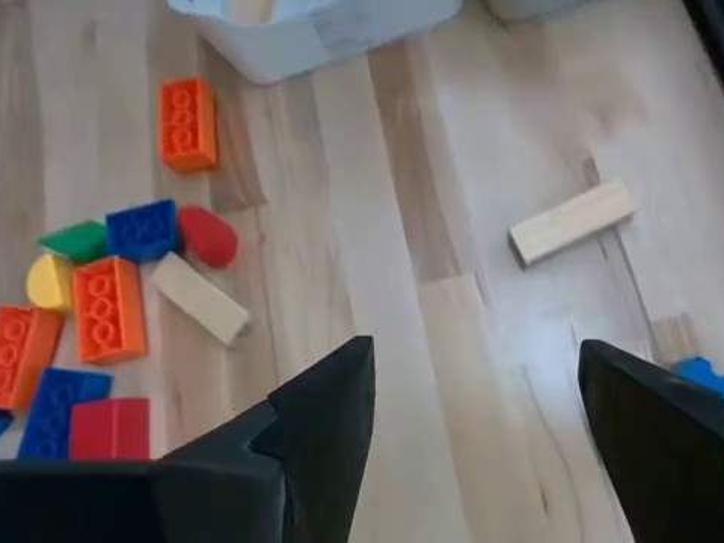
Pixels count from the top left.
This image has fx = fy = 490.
Relative to the blue block at <142, 227>, is steering to the right a move away from or toward it?
A. toward
B. away from
B. away from
Which way should a virtual pan shift the view, right or left, so that the red block at <107, 421> drifts toward the edge?
A. right
B. left
A. right
If a hook dragged the red block at <107, 421> horizontally until it lined up with the picture's centre, would it move right or left?
A. right
B. left
A. right
